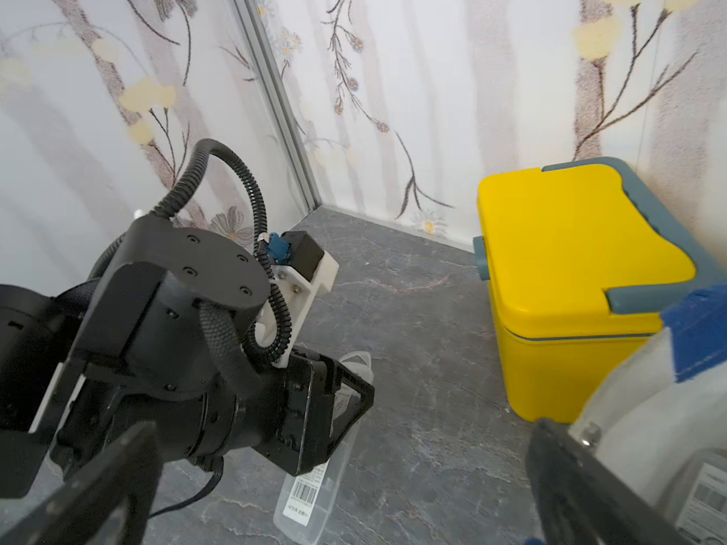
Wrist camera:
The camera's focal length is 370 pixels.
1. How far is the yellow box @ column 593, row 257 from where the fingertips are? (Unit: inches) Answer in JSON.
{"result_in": 12.3}
